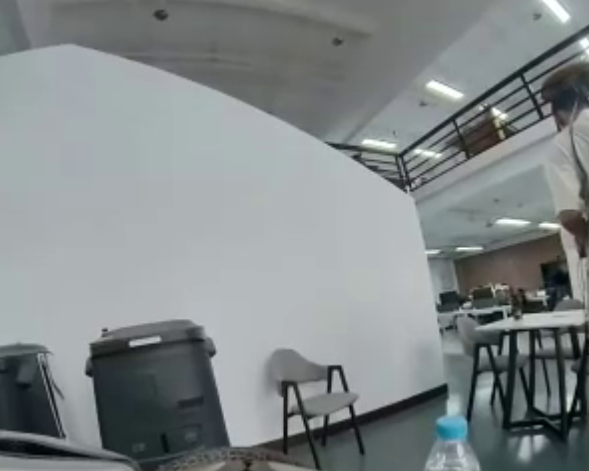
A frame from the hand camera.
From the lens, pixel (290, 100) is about 672.8cm away.
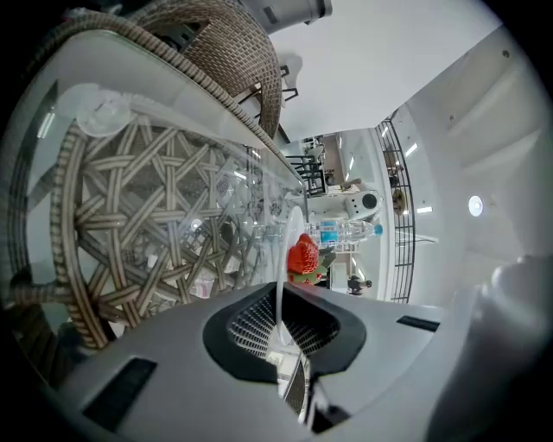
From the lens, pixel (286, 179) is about 29.7cm away.
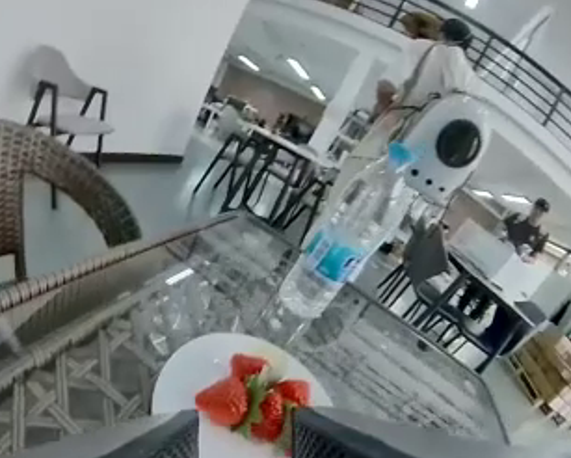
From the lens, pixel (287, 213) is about 234.5cm away.
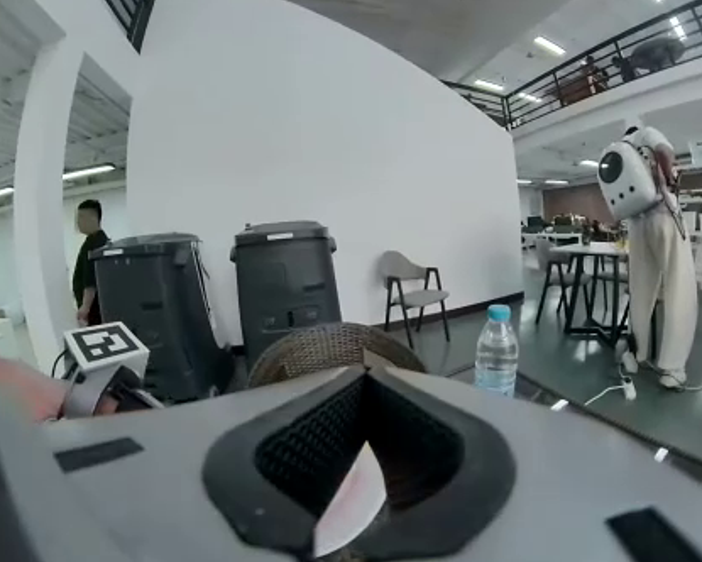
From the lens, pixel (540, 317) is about 196.9cm away.
